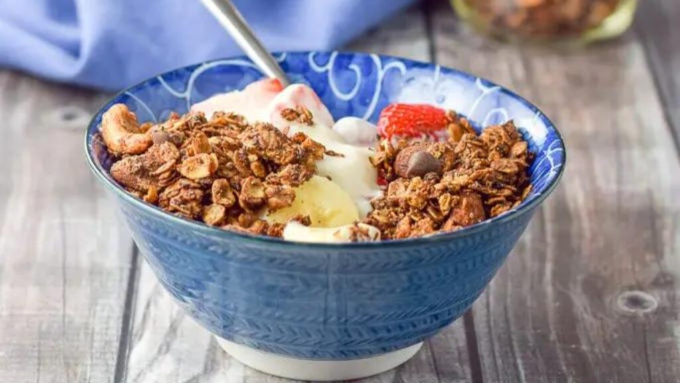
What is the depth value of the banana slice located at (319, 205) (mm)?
562mm.
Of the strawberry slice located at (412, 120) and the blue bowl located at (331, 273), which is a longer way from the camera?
The strawberry slice.
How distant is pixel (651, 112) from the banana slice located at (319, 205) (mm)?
264mm.
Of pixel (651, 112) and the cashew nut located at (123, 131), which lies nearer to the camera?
The cashew nut located at (123, 131).
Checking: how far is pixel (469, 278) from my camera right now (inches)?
22.1in.
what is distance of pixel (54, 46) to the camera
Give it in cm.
79.6cm.
